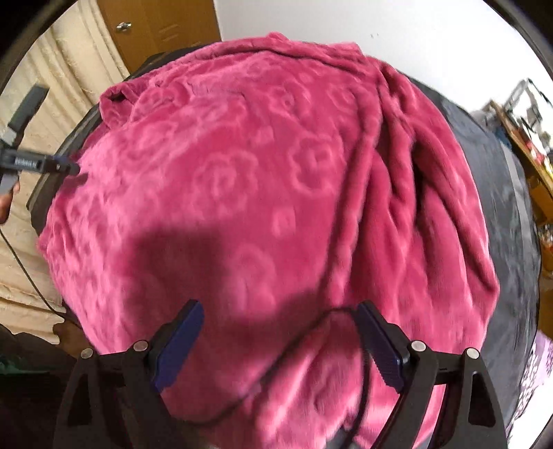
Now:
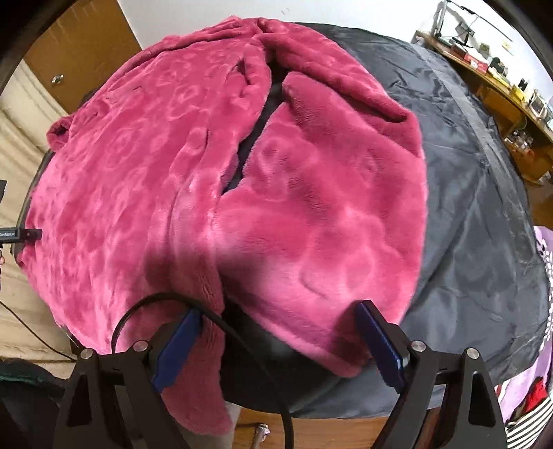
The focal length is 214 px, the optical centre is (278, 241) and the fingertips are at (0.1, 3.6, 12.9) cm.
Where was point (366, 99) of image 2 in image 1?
[477, 260]
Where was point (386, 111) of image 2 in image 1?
[486, 278]
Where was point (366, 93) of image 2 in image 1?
[479, 254]
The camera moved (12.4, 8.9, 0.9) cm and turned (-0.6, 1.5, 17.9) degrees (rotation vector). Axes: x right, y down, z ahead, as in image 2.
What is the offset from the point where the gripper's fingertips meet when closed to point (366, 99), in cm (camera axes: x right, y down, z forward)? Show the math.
Same point in image 1: (477, 260)
Lens distortion: too large to triangulate
Depth by eye ≈ 14.6 cm
Right of the camera ≈ 7.7 cm
Down from the camera ≈ -12.5 cm
From the fingertips = (right, down, depth) - fingertips = (7.7, -12.5, 14.6) - (0.1, 3.6, 12.9) = (7.6, -16.1, 1.7) cm
If I closed now, would that point be between the fingertips? no
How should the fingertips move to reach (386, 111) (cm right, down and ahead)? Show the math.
Same point in image 1: (486, 278)
Lens distortion: too large to triangulate
Depth by eye ≈ 14.0 cm
Right of the camera ≈ 9.2 cm
Down from the camera ≈ -11.1 cm
From the fingertips = (right, down, depth) - fingertips = (9.2, -11.1, 14.0) - (0.1, 3.6, 12.9) = (9.1, -14.7, 1.1) cm
If I closed now, would that point be between the fingertips? no
